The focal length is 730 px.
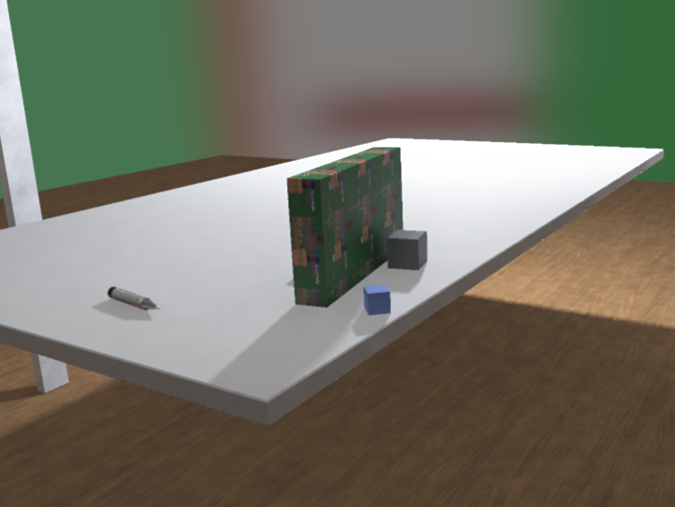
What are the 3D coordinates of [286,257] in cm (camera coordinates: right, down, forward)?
(-8.9, 0.6, 128.0)

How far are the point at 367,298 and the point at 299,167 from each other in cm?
132.6

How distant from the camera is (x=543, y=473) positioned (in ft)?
5.520

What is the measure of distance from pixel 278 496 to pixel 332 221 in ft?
2.920

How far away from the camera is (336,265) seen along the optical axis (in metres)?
1.037

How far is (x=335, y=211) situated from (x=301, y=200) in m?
0.058

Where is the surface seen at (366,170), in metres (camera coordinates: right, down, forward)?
(0.044, -0.127, 1.112)

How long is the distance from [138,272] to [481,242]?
0.601m

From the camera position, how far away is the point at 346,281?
3.512 ft

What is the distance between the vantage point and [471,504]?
158.6cm

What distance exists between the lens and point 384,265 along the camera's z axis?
1203 mm

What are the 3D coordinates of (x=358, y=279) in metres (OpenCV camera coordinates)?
(0.032, 0.039, 1.112)

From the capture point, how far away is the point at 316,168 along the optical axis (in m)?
1.056

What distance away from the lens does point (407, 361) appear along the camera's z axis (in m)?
2.329

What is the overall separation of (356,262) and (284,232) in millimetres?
379

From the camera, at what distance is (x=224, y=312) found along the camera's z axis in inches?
40.25

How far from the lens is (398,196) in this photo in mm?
1252

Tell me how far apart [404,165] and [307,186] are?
4.138 ft
